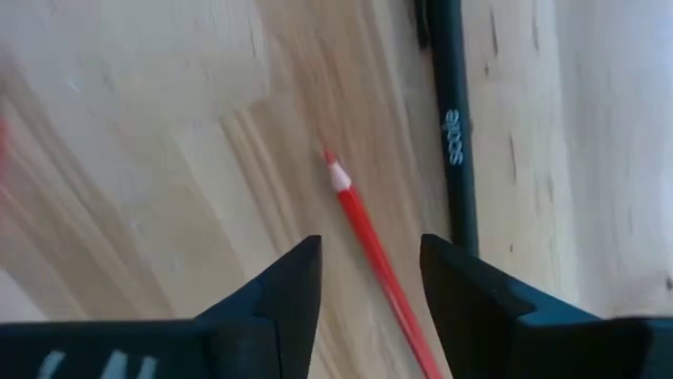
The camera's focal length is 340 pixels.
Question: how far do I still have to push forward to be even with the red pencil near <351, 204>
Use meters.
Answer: The red pencil near <351, 204> is 0.024 m ahead.

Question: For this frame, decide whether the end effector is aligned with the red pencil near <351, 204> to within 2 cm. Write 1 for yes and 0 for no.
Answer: 1

